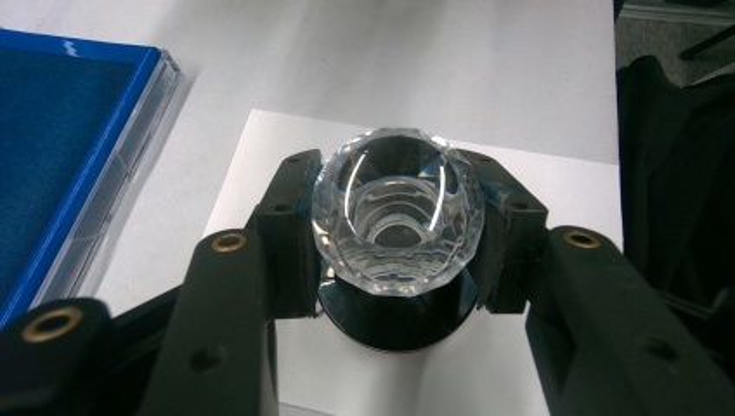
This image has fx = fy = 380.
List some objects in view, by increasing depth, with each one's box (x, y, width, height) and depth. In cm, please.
- black round disc: [319, 272, 158, 80]; 11.3 cm
- white paper sheet: [205, 111, 417, 305]; 11.8 cm
- blue plastic box: [0, 29, 180, 299]; 14.7 cm
- black fabric bag: [617, 57, 118, 250]; 20.5 cm

